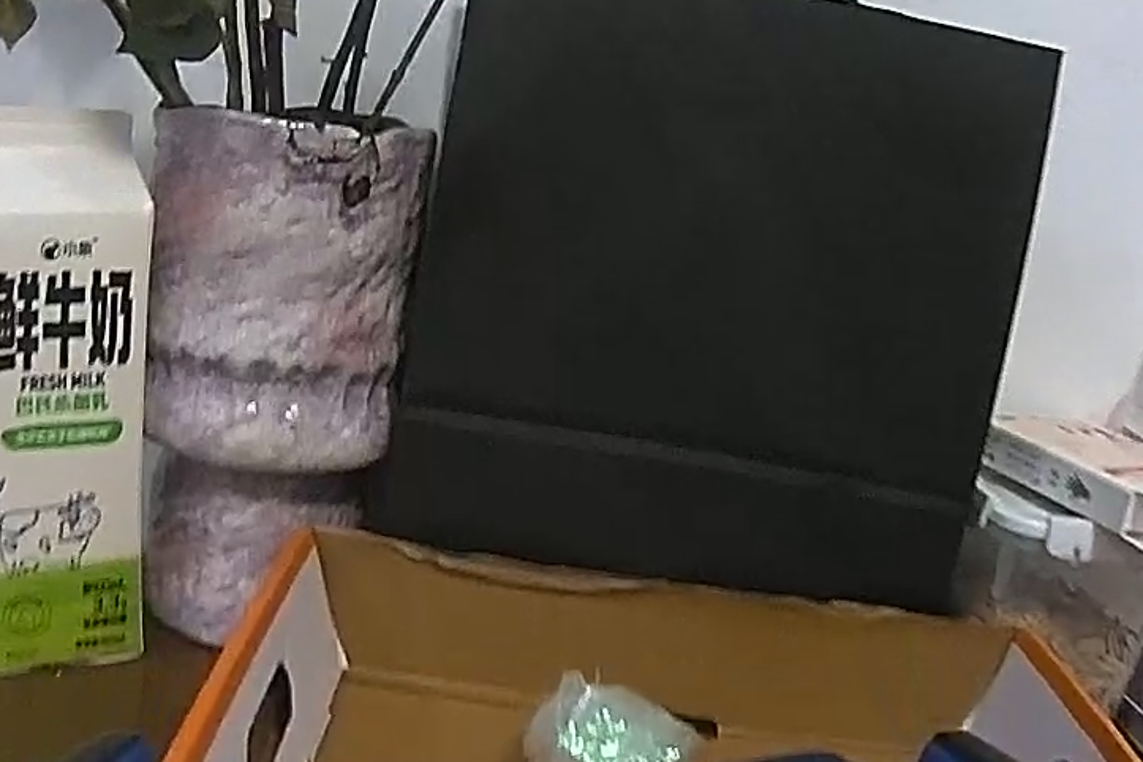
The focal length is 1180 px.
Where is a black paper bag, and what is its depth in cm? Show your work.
Position in the image: (716, 280)
Edge pixels: (426, 231), (1004, 346)
Apparent size = sqrt((1004 - 426)^2 + (346 - 231)^2) = 589 px
True size ≈ 24.6 cm
Distance from the camera = focal length * true size / apparent size = 1180 * 24.6 / 589 = 49.3 cm
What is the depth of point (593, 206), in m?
0.47
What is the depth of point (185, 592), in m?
0.51
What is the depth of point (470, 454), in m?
0.49
